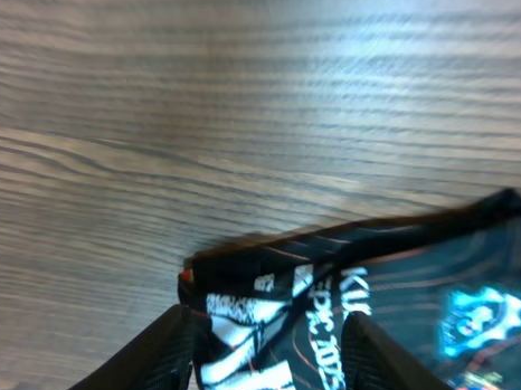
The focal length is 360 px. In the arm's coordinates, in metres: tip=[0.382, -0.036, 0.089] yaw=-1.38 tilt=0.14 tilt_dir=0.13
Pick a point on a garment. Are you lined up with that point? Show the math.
Garment: pixel (474, 275)
Spot straight below the gripper: (267, 203)
Error right in the picture ≈ 0.108 m
Error up in the picture ≈ -0.034 m
Picture right, in the arm's axes = (cos(yaw), sin(yaw)) = (cos(-1.38), sin(-1.38)) = (0.190, -0.982)
Picture up, in the arm's axes = (-sin(yaw), cos(yaw)) = (0.982, 0.190)
Move = error right × picture right + error up × picture up = 0.108 × (0.190, -0.982) + (-0.034) × (0.982, 0.190) = (-0.013, -0.113) m
Goal = tip + move = (0.382, -0.036) + (-0.013, -0.113) = (0.369, -0.149) m
Length of the move = √((-0.013)² + (-0.113)²) = 0.114 m
Lined up (within 0.02 m)? 0.114 ≥ 0.02, so no
